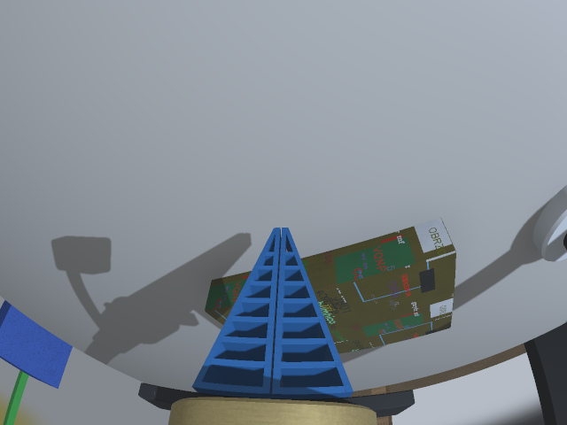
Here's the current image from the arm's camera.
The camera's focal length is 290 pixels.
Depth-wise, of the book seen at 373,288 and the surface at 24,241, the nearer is the book seen at 373,288.
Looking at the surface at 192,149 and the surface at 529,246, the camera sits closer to the surface at 192,149.
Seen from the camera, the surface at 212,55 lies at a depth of 11.7 centimetres.
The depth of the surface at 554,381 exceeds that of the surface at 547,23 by 109.4 centimetres.
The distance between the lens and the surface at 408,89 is 12.3 centimetres.
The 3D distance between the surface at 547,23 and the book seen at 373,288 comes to 19.9 centimetres.
